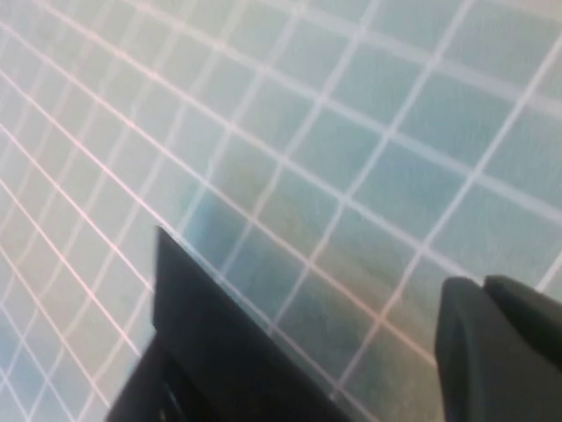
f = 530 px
Along the viewing direction, how far away is the surface at (356, 384)? No need to be exact. Write numbers in words.
Answer:
Twenty-six centimetres
Depth estimate for the surface at (315, 63), please. No need to be exact. Write numbers in words.
Answer:
Thirty-two centimetres
Work out how far the surface at (259, 134) is from the camera's viewpoint. No need to be exact. Write numbers in words.
Answer:
Thirty-three centimetres
